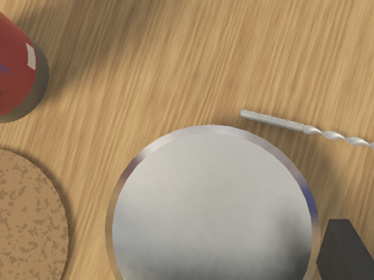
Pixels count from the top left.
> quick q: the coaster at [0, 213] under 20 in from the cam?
yes
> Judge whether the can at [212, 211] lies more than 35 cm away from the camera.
no
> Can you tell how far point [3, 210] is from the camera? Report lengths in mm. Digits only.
199
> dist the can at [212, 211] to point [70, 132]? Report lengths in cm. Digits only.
8.6
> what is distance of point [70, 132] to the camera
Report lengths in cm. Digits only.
20.6
